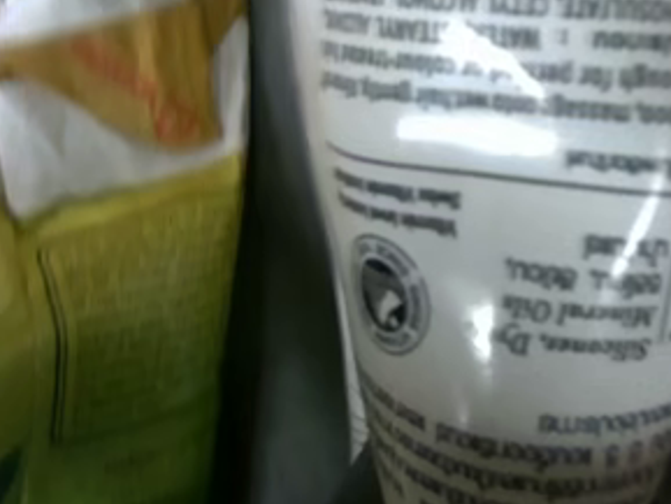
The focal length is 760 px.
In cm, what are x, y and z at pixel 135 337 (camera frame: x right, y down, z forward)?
(-2.4, 1.0, 9.9)

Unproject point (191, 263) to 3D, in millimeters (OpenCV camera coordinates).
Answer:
(-18, 1, 103)

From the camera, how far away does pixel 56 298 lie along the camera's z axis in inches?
3.67

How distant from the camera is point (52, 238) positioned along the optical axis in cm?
9.3

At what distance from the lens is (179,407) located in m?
0.106

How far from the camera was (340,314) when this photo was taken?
0.112 metres

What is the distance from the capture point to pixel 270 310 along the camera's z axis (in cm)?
11.6

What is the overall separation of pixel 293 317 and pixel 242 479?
29mm

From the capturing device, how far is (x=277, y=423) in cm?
12.0

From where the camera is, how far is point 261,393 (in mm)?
120

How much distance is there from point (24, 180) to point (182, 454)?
0.136 ft

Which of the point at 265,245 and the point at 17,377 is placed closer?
the point at 17,377

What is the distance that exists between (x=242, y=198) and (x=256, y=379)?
29 millimetres

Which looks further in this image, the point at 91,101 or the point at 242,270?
the point at 242,270

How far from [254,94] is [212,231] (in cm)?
2.0

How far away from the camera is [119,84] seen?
0.305 feet

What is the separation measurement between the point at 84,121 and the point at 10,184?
10 mm

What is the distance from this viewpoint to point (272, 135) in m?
0.109

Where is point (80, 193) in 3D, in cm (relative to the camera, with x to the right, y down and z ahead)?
(-2.9, -0.7, 9.3)
